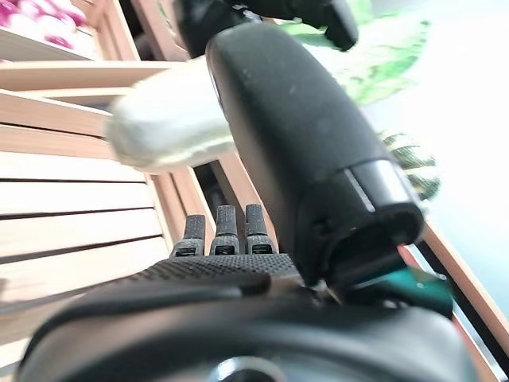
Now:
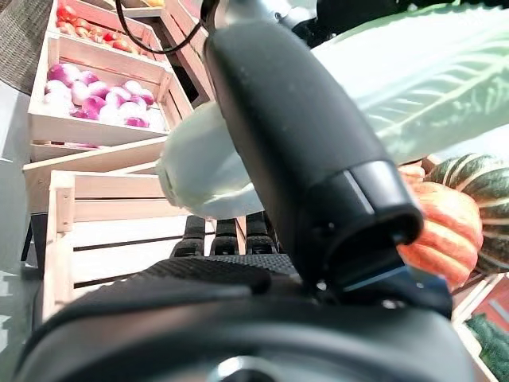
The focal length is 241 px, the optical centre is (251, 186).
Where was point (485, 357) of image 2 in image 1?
hidden
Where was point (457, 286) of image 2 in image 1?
hidden
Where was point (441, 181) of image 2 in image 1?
hidden
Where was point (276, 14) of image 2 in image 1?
out of view
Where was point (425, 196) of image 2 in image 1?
hidden
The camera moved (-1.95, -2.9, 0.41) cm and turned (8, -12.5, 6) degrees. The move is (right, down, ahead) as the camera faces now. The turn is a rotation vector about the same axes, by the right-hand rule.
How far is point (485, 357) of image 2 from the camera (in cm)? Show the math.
Same point in image 1: hidden, so can't triangulate
Depth by eye: about 32.7 cm
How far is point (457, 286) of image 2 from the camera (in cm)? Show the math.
Same point in image 1: hidden, so can't triangulate
Depth by eye: about 33.6 cm
